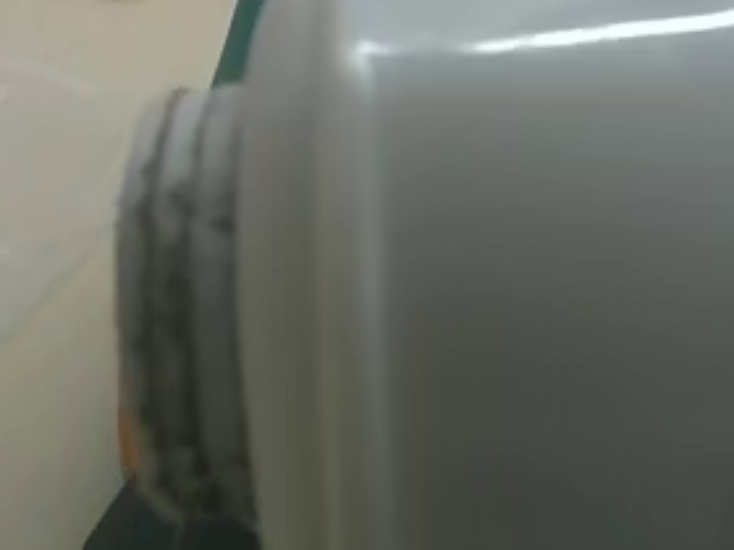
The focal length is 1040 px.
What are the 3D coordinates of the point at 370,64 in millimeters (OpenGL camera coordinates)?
(0, 12, -57)

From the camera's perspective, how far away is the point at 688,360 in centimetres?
5.5

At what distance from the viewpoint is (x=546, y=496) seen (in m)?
0.055

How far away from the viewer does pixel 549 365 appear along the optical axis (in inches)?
2.17

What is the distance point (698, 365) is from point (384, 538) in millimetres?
19

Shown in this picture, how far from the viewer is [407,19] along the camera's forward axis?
60mm

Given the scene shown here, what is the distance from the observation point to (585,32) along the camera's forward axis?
6.0 cm

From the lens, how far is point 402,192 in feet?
0.181

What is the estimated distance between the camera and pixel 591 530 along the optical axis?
5.6 centimetres

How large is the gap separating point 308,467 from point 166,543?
0.69 inches

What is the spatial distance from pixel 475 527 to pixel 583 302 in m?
0.013

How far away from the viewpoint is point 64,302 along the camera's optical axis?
0.349 meters

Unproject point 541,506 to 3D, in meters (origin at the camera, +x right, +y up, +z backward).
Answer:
(0.009, -0.012, -0.055)

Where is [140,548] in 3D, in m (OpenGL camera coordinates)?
(-0.015, -0.018, -0.070)

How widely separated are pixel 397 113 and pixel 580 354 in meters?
0.016

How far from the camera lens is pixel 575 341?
0.181 feet
